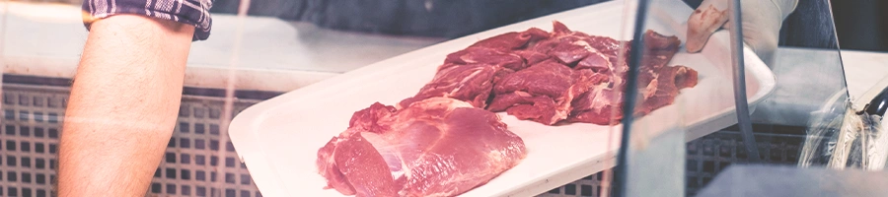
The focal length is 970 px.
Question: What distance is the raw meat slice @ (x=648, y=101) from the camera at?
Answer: 90.3 cm.

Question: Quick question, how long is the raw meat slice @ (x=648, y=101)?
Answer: 13.0 cm.

